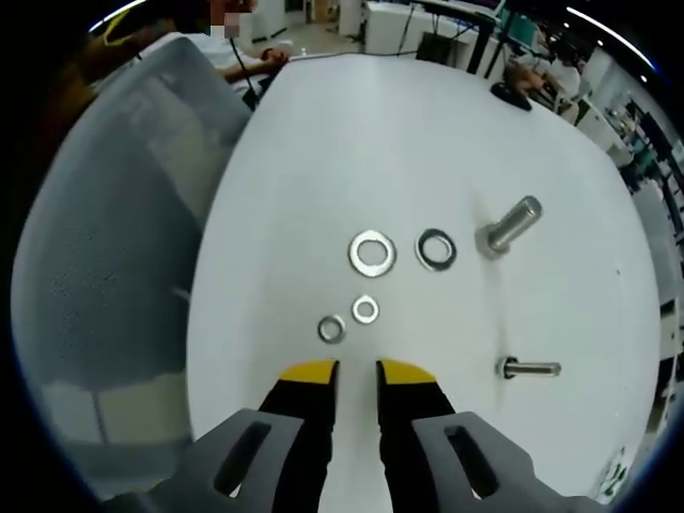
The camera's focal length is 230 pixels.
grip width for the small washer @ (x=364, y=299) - 0.7 inches
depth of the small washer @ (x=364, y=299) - 6.1 inches
